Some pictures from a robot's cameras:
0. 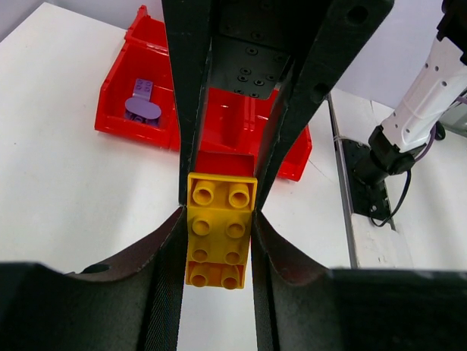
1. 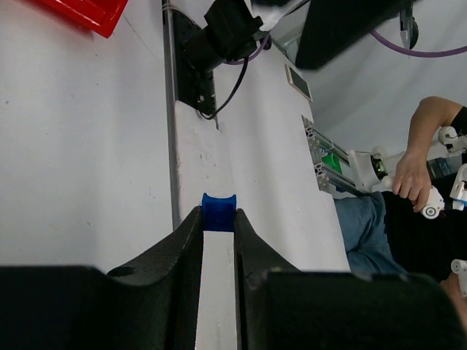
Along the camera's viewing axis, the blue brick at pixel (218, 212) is 14 cm out.
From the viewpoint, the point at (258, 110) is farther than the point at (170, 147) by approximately 26 cm.
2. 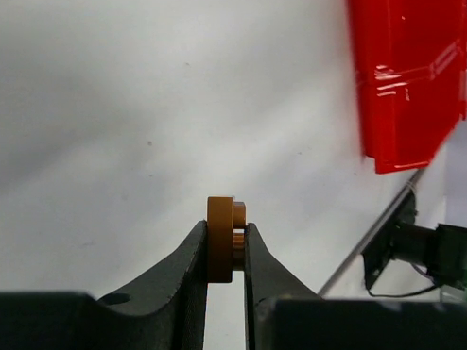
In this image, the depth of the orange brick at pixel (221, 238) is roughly 13 cm.
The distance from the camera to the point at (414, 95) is 56 cm.
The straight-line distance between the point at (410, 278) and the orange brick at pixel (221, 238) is 75 cm.
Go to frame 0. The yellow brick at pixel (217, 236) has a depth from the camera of 14 cm.
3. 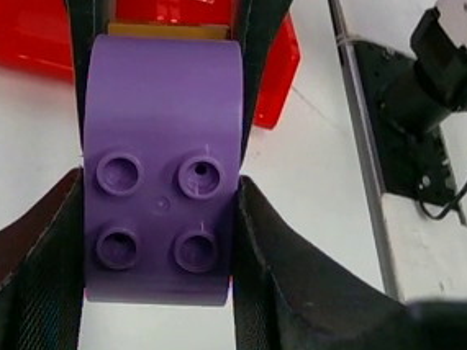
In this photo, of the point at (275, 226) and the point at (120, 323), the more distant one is the point at (120, 323).
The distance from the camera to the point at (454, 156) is 71 cm.
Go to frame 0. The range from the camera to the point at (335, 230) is 54 cm.
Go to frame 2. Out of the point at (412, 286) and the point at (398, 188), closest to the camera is the point at (398, 188).
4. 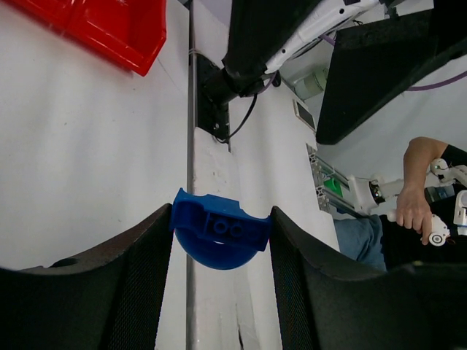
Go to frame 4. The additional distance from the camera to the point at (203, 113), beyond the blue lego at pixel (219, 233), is 42 cm.
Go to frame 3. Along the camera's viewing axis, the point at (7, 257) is 9 cm out.
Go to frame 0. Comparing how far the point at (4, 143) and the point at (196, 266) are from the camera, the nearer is the point at (196, 266).
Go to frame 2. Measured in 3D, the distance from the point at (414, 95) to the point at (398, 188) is 16 cm.
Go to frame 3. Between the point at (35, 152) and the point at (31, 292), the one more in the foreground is the point at (31, 292).
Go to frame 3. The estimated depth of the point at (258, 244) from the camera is 10 cm.
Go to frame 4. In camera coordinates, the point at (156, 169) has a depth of 43 cm.
